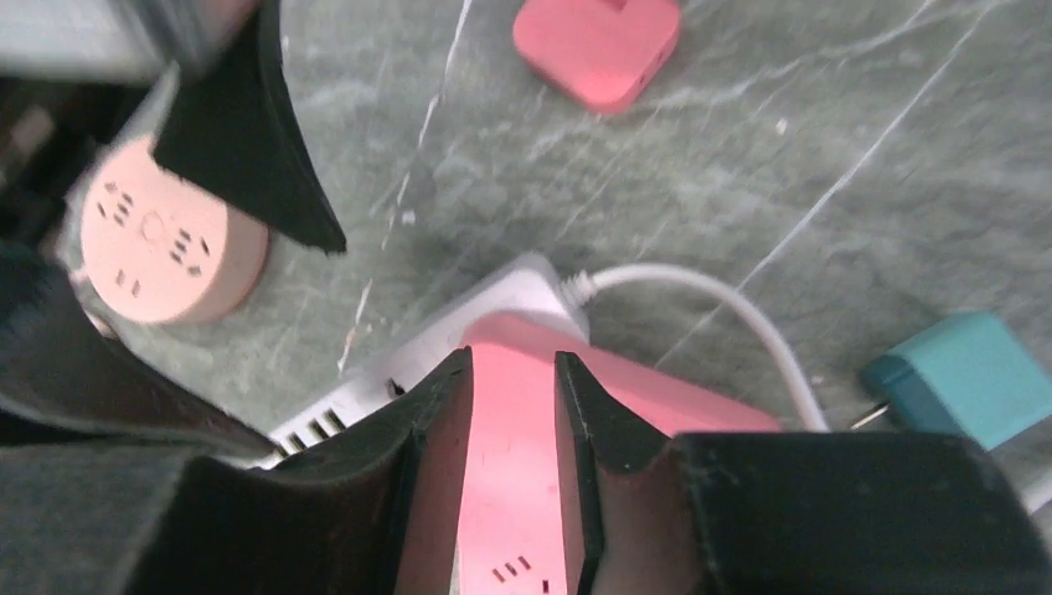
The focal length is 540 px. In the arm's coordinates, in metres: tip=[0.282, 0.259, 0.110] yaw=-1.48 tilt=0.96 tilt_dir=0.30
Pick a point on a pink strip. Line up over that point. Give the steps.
Pink strip: pixel (515, 470)
Spot straight below the gripper: (589, 348)
Gap right in the picture ≈ -0.018 m
Gap up in the picture ≈ -0.044 m
Picture right, in the arm's axes = (cos(yaw), sin(yaw)) = (cos(-1.48), sin(-1.48)) = (0.091, -0.996)
Picture up, in the arm's axes = (-sin(yaw), cos(yaw)) = (0.996, 0.091)
Move = gap right × picture right + gap up × picture up = -0.018 × (0.091, -0.996) + (-0.044) × (0.996, 0.091) = (-0.045, 0.014) m
New position = tip + move = (0.282, 0.259) + (-0.045, 0.014) = (0.237, 0.273) m
Length of the move = √((-0.045)² + 0.014²) = 0.047 m
Lined up before the move (within 0.02 m)? 0.047 ≥ 0.02, so no
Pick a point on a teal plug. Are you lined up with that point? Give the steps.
Teal plug: pixel (962, 372)
Spot straight below the gripper: (589, 348)
Gap right in the picture ≈ 0.137 m
Gap up in the picture ≈ -0.006 m
Picture right, in the arm's axes = (cos(yaw), sin(yaw)) = (cos(-1.48), sin(-1.48)) = (0.091, -0.996)
Picture up, in the arm's axes = (-sin(yaw), cos(yaw)) = (0.996, 0.091)
Move = gap right × picture right + gap up × picture up = 0.137 × (0.091, -0.996) + (-0.006) × (0.996, 0.091) = (0.006, -0.137) m
New position = tip + move = (0.282, 0.259) + (0.006, -0.137) = (0.288, 0.122) m
Length of the move = √(0.006² + (-0.137)²) = 0.137 m
Lined up (within 0.02 m)? 0.137 ≥ 0.02, so no
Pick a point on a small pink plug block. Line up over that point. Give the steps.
Small pink plug block: pixel (597, 50)
Spot straight below the gripper: (589, 348)
Gap right in the picture ≈ 0.008 m
Gap up in the picture ≈ 0.131 m
Picture right, in the arm's axes = (cos(yaw), sin(yaw)) = (cos(-1.48), sin(-1.48)) = (0.091, -0.996)
Picture up, in the arm's axes = (-sin(yaw), cos(yaw)) = (0.996, 0.091)
Move = gap right × picture right + gap up × picture up = 0.008 × (0.091, -0.996) + 0.131 × (0.996, 0.091) = (0.131, 0.004) m
New position = tip + move = (0.282, 0.259) + (0.131, 0.004) = (0.413, 0.263) m
Length of the move = √(0.131² + 0.004²) = 0.131 m
Lined up before the move (within 0.02 m)? 0.131 ≥ 0.02, so no
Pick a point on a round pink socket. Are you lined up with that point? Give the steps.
Round pink socket: pixel (154, 247)
Spot straight below the gripper: (589, 348)
Gap right in the picture ≈ -0.224 m
Gap up in the picture ≈ 0.052 m
Picture right, in the arm's axes = (cos(yaw), sin(yaw)) = (cos(-1.48), sin(-1.48)) = (0.091, -0.996)
Picture up, in the arm's axes = (-sin(yaw), cos(yaw)) = (0.996, 0.091)
Move = gap right × picture right + gap up × picture up = -0.224 × (0.091, -0.996) + 0.052 × (0.996, 0.091) = (0.031, 0.228) m
New position = tip + move = (0.282, 0.259) + (0.031, 0.228) = (0.313, 0.487) m
Length of the move = √(0.031² + 0.228²) = 0.230 m
Lined up (within 0.02 m)? 0.230 ≥ 0.02, so no
